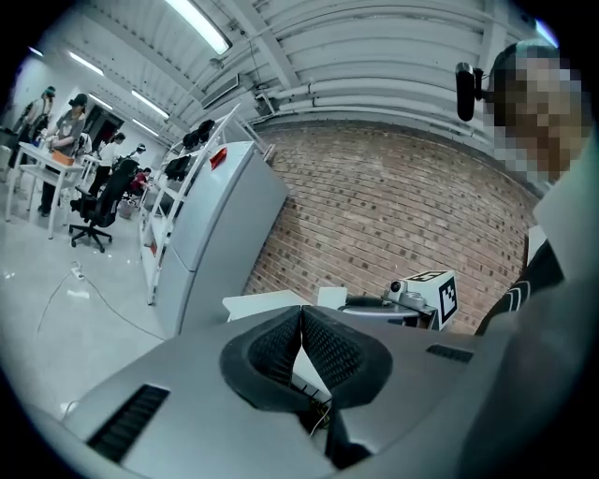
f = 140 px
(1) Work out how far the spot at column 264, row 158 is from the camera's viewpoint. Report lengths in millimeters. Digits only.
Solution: 1474
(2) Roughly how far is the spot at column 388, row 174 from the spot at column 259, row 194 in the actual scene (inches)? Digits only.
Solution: 40.7
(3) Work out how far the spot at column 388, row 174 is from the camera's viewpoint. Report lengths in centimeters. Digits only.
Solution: 98.9
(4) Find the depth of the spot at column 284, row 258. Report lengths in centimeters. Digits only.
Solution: 118.5
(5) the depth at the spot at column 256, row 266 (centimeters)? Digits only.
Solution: 127.6
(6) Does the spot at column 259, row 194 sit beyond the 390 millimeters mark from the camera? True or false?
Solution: True.
